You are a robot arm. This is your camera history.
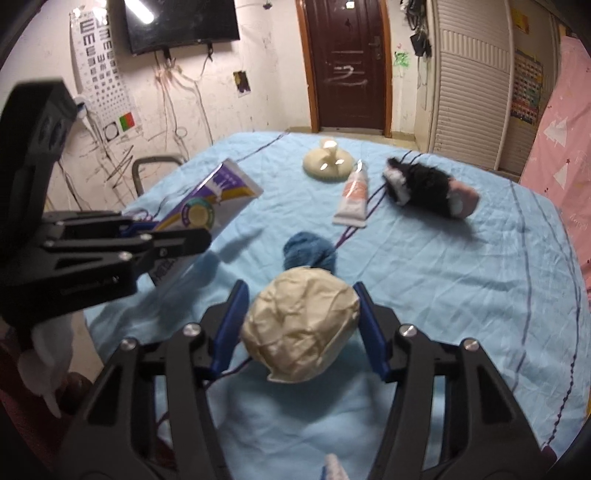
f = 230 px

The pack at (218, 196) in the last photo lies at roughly 0.161 metres from the camera.
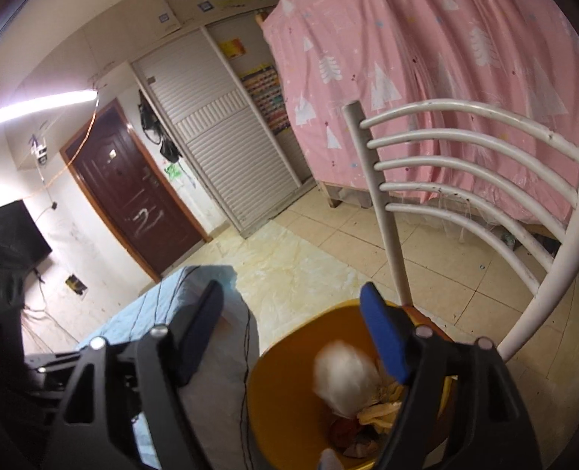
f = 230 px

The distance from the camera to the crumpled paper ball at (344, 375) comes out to 0.311 metres.
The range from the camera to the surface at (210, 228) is 2.618 metres.
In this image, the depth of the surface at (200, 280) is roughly 0.371 metres.
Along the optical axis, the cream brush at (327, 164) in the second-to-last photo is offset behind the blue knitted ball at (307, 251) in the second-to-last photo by 0.111 metres.
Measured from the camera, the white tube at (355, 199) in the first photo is 0.196 metres away.
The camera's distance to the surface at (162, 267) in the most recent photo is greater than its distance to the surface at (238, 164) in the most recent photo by 0.540 metres.
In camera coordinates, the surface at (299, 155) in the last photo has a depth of 2.217 metres.
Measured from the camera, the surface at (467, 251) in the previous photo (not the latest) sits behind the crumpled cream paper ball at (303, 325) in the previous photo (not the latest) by 0.066 metres.
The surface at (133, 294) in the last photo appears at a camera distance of 2.226 metres.
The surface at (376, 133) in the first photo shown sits 2.280 metres from the camera.
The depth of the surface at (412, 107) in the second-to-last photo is 1.911 metres.
